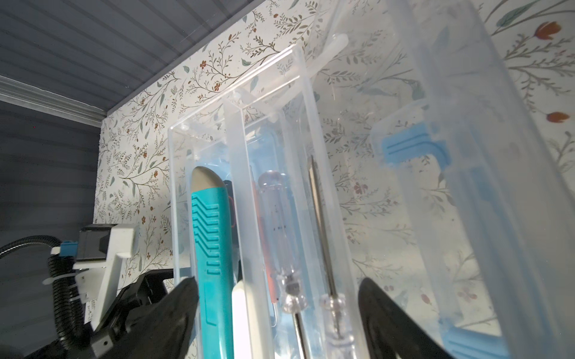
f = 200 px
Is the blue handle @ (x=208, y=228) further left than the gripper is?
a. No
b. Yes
b. Yes
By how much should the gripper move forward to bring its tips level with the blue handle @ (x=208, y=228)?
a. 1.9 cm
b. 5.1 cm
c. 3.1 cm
b. 5.1 cm
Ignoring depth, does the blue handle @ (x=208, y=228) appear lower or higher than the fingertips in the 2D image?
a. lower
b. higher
b. higher
